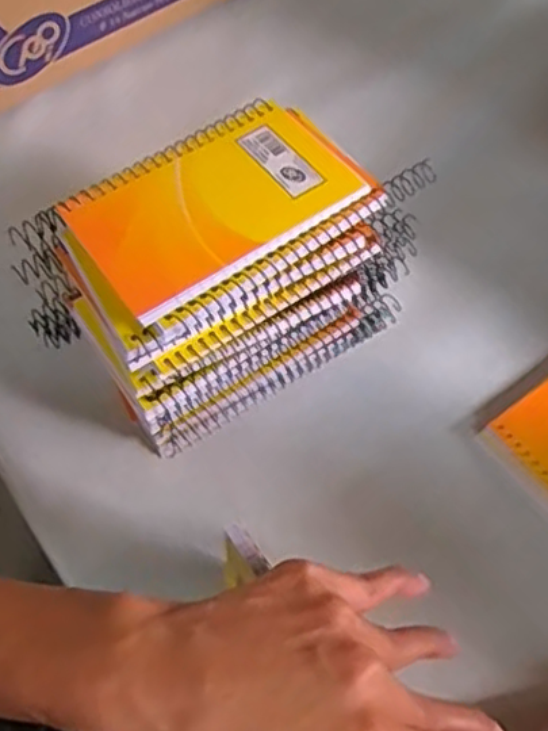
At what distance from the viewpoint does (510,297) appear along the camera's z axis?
0.488 metres

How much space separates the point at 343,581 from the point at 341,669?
0.049m

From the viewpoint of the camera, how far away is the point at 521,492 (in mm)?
436

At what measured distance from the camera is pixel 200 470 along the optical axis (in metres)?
0.442

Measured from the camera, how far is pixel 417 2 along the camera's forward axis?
633 millimetres

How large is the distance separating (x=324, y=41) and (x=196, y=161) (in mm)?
288

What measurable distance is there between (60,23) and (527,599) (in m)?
0.479

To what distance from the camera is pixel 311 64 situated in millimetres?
601

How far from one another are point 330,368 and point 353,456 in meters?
0.053

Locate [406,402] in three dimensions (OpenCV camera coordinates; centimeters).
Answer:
(7.5, 2.0, 46.1)

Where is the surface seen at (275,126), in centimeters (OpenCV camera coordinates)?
(0.1, -12.6, 40.0)

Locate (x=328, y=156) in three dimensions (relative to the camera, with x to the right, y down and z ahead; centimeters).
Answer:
(2.7, -10.5, 38.4)

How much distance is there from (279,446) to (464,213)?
19.6cm

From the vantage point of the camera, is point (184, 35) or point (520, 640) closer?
point (520, 640)

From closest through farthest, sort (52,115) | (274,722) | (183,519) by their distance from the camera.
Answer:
(274,722) < (183,519) < (52,115)

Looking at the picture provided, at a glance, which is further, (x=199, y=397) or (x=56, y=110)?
(x=56, y=110)

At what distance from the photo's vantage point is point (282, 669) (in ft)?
0.931

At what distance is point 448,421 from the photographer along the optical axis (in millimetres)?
459

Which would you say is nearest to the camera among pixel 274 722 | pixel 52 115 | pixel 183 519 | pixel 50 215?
pixel 274 722

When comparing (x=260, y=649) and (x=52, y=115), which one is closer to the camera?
(x=260, y=649)

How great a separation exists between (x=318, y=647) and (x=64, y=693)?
8.9 centimetres

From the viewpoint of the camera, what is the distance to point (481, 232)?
19.84 inches

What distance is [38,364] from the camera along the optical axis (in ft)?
1.551
